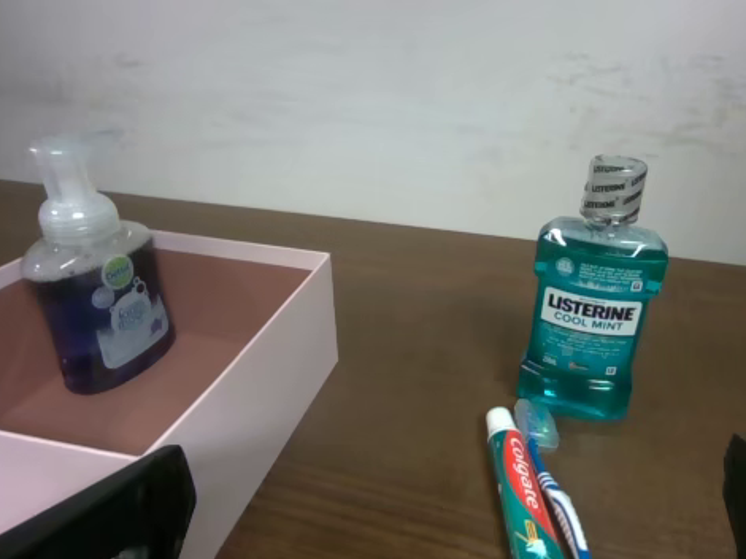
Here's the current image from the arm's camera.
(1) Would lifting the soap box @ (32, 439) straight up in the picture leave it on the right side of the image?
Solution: no
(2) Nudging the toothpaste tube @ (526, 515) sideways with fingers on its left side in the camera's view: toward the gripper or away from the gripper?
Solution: away from the gripper
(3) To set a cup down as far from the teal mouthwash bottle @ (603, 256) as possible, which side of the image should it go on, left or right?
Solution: left
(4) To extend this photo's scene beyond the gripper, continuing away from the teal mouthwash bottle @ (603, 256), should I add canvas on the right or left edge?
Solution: left
